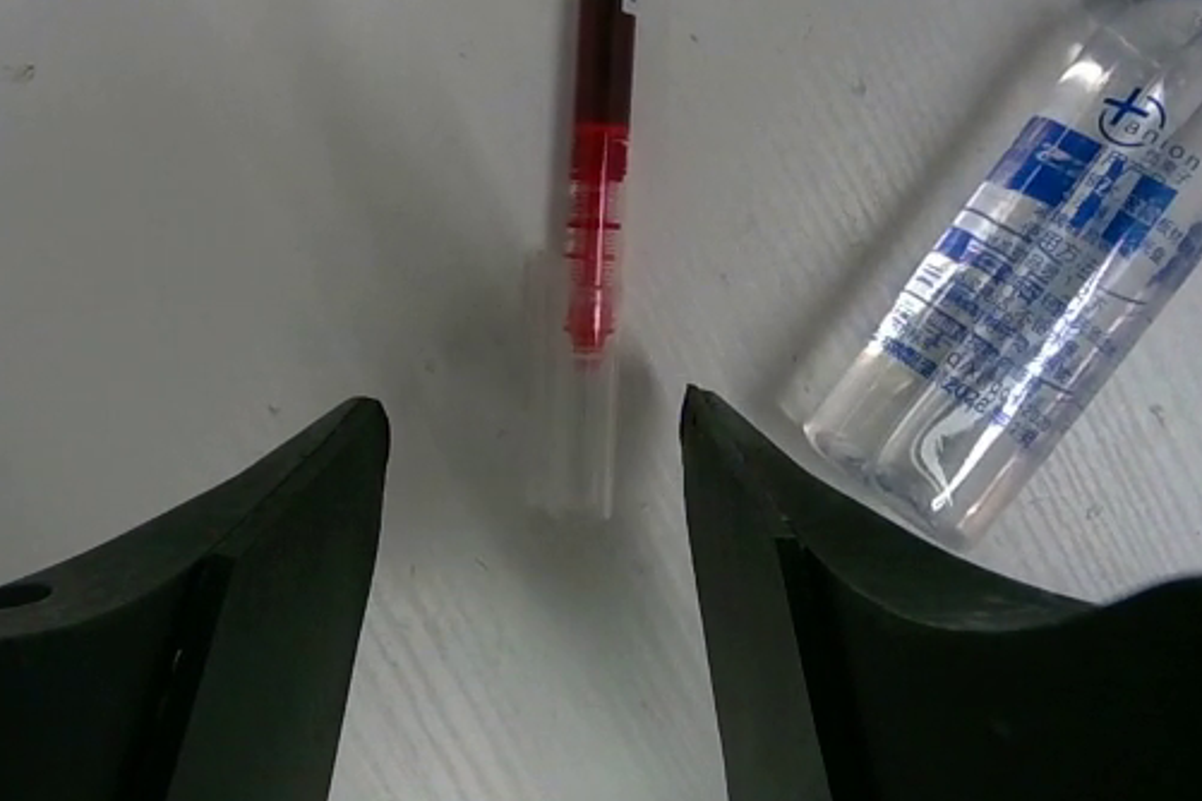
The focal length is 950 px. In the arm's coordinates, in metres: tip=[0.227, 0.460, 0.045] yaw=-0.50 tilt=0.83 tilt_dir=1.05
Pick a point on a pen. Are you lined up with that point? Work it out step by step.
Pen: pixel (586, 380)
Spot straight below the gripper: (534, 399)
Error right in the picture ≈ 0.009 m
Error up in the picture ≈ 0.003 m
Picture right, in the arm's axes = (cos(yaw), sin(yaw)) = (cos(-0.50), sin(-0.50)) = (0.878, -0.479)
Picture up, in the arm's axes = (-sin(yaw), cos(yaw)) = (0.479, 0.878)
Move = error right × picture right + error up × picture up = 0.009 × (0.878, -0.479) + 0.003 × (0.479, 0.878) = (0.009, -0.002) m
Goal = tip + move = (0.227, 0.460) + (0.009, -0.002) = (0.236, 0.458) m
Distance to move = √(0.009² + (-0.002)²) = 0.009 m
Lined up (within 0.02 m)? 0.009 < 0.02, so yes
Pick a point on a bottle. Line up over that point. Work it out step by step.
Bottle: pixel (1181, 99)
Spot straight below the gripper: (534, 399)
Error right in the picture ≈ 0.095 m
Error up in the picture ≈ 0.046 m
Picture right, in the arm's axes = (cos(yaw), sin(yaw)) = (cos(-0.50), sin(-0.50)) = (0.878, -0.479)
Picture up, in the arm's axes = (-sin(yaw), cos(yaw)) = (0.479, 0.878)
Move = error right × picture right + error up × picture up = 0.095 × (0.878, -0.479) + 0.046 × (0.479, 0.878) = (0.105, -0.005) m
Goal = tip + move = (0.227, 0.460) + (0.105, -0.005) = (0.332, 0.455) m
Distance to move = √(0.105² + (-0.005)²) = 0.105 m
Lined up to begin with (within 0.02 m)? 0.105 ≥ 0.02, so no
